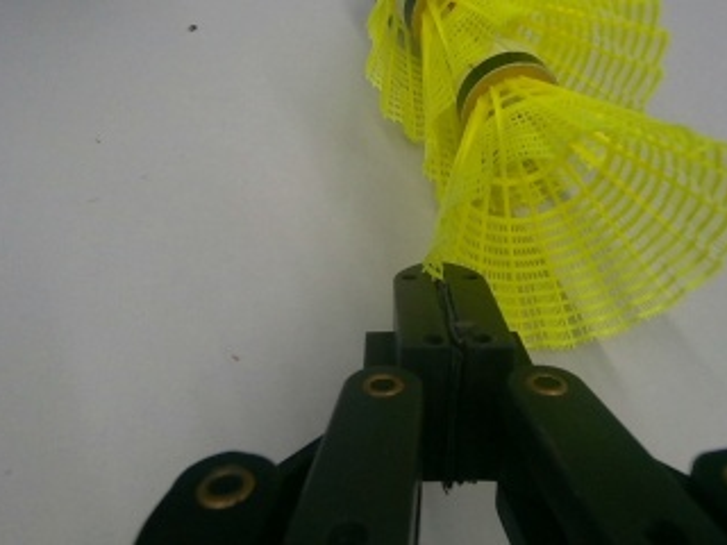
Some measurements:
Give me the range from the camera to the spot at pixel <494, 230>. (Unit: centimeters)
11.8

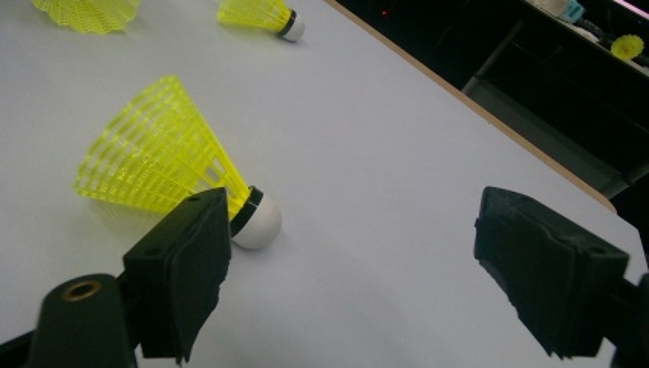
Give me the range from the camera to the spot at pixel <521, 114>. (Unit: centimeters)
158.9

